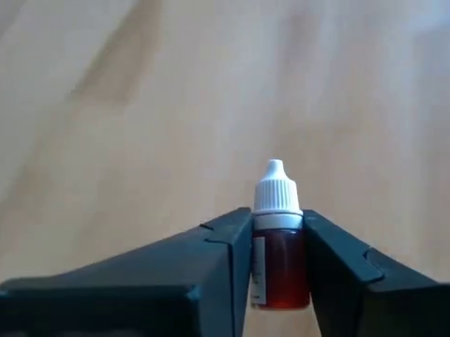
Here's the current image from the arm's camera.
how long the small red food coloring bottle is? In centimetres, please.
Maybe 5.1 cm.
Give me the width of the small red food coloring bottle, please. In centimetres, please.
1.5 cm
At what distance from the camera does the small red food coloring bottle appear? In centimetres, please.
The depth is 8.6 cm.
